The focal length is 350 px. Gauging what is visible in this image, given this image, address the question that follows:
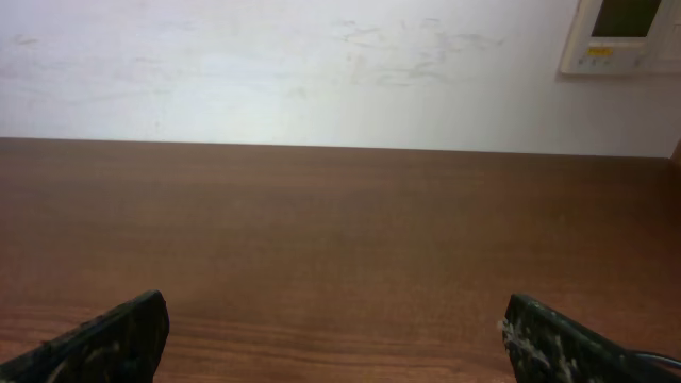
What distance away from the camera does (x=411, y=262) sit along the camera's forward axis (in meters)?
0.364

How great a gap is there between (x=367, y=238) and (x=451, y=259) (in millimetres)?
94

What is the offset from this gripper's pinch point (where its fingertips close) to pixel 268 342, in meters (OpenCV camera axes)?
(-0.056, 0.089, 0.185)

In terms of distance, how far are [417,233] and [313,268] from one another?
134 mm

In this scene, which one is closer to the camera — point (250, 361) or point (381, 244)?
point (250, 361)

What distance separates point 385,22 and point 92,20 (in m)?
0.463

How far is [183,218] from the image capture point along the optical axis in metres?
0.427

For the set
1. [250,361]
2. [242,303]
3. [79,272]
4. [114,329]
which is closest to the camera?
[114,329]

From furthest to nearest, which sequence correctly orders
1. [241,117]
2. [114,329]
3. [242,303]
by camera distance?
[241,117], [242,303], [114,329]

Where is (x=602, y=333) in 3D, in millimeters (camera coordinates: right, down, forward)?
(225, 122, 290)

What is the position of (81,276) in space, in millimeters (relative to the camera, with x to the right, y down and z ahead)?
(-255, 85, 340)

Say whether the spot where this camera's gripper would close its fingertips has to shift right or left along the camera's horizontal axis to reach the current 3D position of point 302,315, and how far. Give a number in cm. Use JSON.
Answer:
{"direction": "left", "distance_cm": 3.1}

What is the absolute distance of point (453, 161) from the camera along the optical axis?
0.585 metres

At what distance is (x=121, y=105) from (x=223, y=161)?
223 millimetres

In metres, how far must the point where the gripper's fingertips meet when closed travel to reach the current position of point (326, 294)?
0.238

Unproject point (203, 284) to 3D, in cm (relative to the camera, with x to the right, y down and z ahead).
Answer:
(-13.0, 9.2, 33.3)

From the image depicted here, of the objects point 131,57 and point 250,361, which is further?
point 131,57

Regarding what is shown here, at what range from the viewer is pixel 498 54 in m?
0.540

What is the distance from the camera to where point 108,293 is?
0.321 meters

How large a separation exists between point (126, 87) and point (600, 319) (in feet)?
2.380

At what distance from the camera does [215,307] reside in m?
0.309

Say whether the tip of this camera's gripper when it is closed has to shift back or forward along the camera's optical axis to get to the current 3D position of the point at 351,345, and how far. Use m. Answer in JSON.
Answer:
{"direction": "forward", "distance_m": 0.184}

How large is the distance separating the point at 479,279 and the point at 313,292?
0.166 m

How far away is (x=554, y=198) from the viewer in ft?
1.589

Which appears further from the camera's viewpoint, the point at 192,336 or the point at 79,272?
the point at 79,272

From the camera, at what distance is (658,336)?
0.288 meters

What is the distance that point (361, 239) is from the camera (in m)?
0.396
